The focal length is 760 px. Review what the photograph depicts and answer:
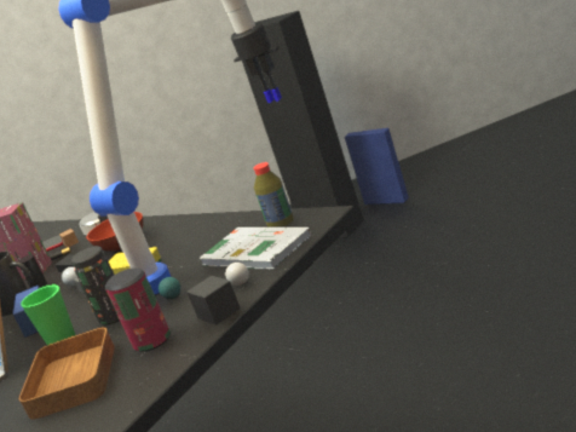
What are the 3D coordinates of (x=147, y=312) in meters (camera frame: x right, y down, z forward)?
(-0.220, 0.151, 1.163)

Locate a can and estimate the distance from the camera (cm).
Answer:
(138, 309), 115.5 cm

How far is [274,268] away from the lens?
132.2 centimetres

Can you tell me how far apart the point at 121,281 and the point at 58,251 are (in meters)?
0.706

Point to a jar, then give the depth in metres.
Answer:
(94, 282), 1.282 metres

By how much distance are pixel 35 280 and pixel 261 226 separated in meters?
0.508

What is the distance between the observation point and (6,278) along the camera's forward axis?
1495 millimetres

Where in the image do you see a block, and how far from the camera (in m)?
(213, 299), 1.186 m

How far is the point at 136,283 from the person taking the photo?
1.146 metres

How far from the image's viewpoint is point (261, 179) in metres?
1.457

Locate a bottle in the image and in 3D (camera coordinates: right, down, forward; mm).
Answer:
(271, 197), at (-33, -35, 1460)

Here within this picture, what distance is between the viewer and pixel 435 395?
2.344 m

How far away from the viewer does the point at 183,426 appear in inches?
101.74

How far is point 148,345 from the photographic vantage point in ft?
3.860

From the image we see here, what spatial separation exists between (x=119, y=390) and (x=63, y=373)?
5.90 inches

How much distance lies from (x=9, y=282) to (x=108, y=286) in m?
0.451

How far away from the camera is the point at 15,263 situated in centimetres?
149.6

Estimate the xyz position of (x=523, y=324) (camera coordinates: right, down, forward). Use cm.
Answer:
(76.5, 35.7, 254.1)
